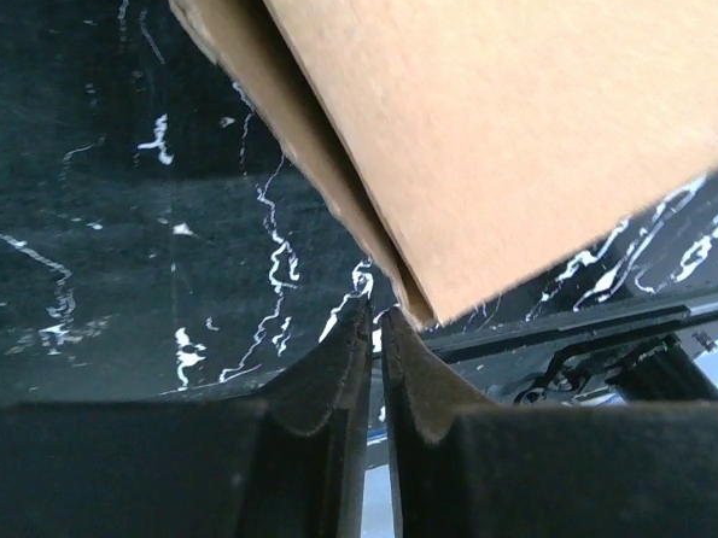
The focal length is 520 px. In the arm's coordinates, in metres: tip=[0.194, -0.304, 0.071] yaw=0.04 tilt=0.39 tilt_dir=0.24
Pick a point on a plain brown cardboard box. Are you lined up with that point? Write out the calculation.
Plain brown cardboard box: pixel (540, 86)
Going straight down, the gripper lands at: (316, 197)
Offset right in the image ≈ 0.035 m
Offset up in the image ≈ 0.068 m
Image right, in the arm's axes = (cos(yaw), sin(yaw)) = (cos(0.04), sin(0.04)) = (0.999, 0.040)
Image up, in the arm's axes = (-sin(yaw), cos(yaw)) = (-0.040, 0.999)
Move = offset right × image right + offset up × image up = 0.035 × (0.999, 0.040) + 0.068 × (-0.040, 0.999) = (0.032, 0.069) m
Target = tip + move = (0.194, -0.304) + (0.032, 0.069) = (0.226, -0.235) m
Length of the move = √(0.032² + 0.069²) = 0.076 m
Lined up (within 0.02 m)? 0.076 ≥ 0.02, so no
